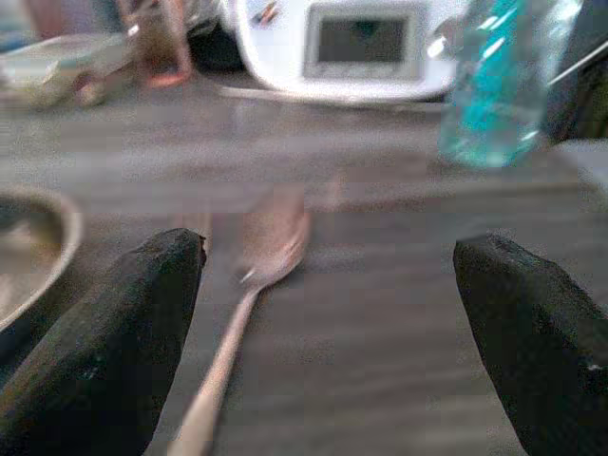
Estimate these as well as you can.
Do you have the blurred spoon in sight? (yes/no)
Yes.
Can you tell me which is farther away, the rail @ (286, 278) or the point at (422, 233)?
No rail in view.
